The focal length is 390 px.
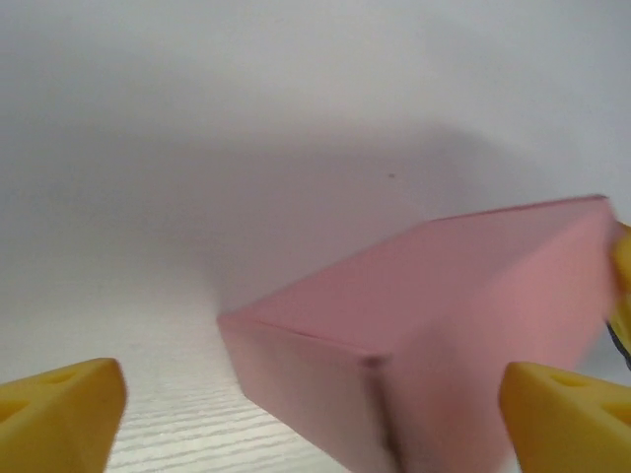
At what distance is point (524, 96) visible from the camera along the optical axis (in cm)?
32.5

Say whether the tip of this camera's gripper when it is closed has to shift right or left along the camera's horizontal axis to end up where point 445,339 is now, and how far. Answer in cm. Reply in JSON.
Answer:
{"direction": "right", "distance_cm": 3.2}

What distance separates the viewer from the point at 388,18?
0.778ft

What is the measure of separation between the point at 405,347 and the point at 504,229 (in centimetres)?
10.1

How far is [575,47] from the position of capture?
1.260 ft

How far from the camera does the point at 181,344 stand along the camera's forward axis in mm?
161

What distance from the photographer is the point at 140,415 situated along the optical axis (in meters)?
0.15

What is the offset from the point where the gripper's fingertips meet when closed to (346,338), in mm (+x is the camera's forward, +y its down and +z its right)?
(8, -8, 7)

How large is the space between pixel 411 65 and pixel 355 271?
153 mm

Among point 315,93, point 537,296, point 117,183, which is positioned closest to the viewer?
point 537,296

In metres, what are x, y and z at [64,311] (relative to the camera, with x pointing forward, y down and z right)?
(0.139, 0.027, -0.090)

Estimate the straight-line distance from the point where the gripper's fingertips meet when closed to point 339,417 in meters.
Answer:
0.02

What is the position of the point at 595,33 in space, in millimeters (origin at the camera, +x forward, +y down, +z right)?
(412, -218, 304)

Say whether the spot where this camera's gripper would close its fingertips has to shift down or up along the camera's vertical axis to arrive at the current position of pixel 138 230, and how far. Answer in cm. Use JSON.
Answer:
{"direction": "up", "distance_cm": 3.7}

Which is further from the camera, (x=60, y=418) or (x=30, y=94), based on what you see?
(x=30, y=94)

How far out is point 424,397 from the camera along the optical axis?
0.09 metres

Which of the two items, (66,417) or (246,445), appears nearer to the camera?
(66,417)

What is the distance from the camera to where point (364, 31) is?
226mm

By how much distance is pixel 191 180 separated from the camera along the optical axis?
16.7 centimetres

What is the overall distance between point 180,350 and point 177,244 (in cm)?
4.4

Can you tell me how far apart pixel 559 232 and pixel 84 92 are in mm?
184

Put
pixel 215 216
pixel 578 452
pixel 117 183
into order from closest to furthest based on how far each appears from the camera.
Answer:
pixel 578 452, pixel 117 183, pixel 215 216

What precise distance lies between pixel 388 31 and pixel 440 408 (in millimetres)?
221

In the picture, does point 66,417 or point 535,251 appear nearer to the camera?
point 66,417

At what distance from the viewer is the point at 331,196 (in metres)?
0.21

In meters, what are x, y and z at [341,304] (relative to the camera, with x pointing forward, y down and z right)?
(0.132, 0.023, 0.010)

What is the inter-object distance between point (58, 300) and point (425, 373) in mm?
128
